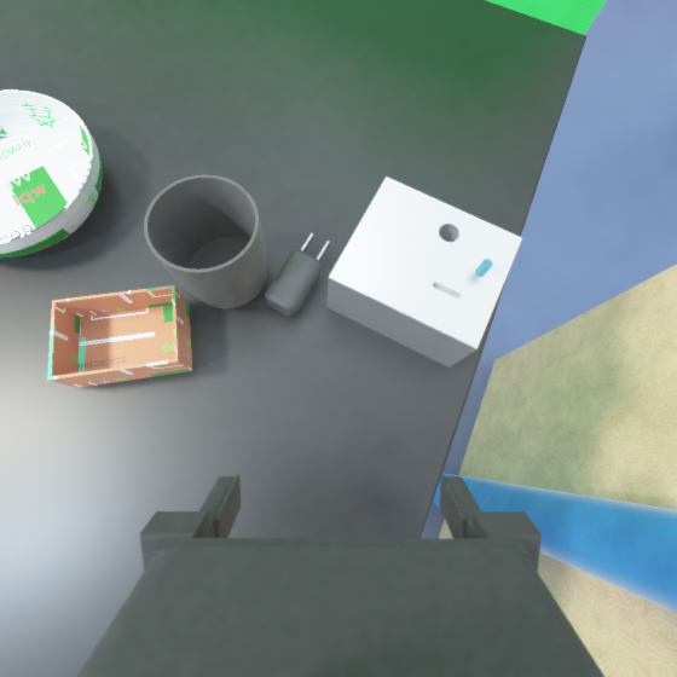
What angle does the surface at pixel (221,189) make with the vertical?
0 degrees.
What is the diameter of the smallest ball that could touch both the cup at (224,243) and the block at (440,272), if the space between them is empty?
4.3 cm.
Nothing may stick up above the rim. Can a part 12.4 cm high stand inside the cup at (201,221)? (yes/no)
No.
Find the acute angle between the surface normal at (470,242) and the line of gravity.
0 degrees.
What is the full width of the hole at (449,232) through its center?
1.3 cm.
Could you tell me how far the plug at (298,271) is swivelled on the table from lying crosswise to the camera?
62 degrees.
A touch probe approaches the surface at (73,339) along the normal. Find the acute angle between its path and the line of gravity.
89 degrees.
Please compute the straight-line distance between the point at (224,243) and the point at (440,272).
15.1 cm.
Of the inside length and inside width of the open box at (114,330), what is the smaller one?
4.5 cm.
